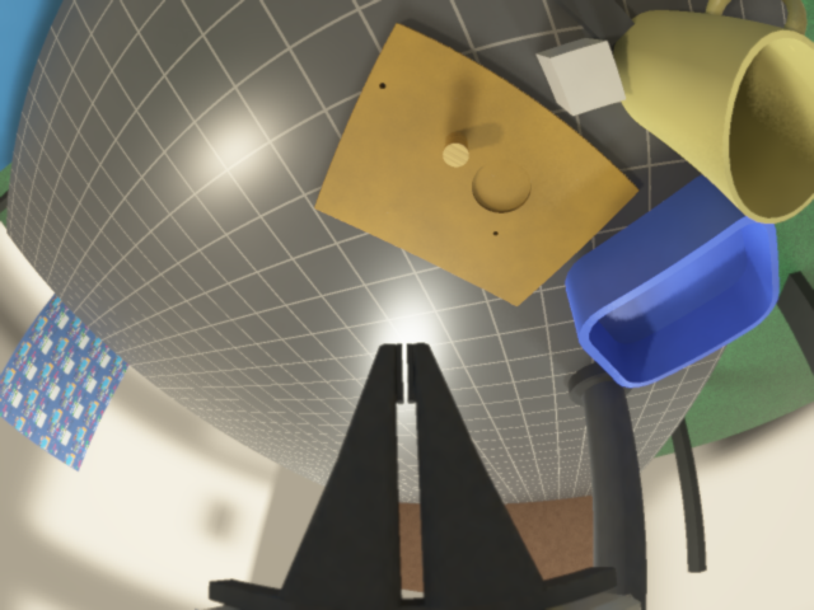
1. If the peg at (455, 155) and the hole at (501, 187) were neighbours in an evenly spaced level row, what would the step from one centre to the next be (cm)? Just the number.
4.4
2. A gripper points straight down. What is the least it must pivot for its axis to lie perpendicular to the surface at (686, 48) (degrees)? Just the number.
90
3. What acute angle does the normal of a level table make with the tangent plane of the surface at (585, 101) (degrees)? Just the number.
90
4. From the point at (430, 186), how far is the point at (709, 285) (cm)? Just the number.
28.3
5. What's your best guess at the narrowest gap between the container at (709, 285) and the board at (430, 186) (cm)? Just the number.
1.3
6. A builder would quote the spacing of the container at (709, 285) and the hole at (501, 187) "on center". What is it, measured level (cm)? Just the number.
18.5
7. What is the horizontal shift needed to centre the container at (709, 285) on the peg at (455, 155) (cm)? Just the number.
22.5
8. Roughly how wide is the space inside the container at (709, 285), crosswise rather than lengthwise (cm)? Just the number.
13.4
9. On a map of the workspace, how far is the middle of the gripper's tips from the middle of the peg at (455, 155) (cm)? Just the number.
2.1
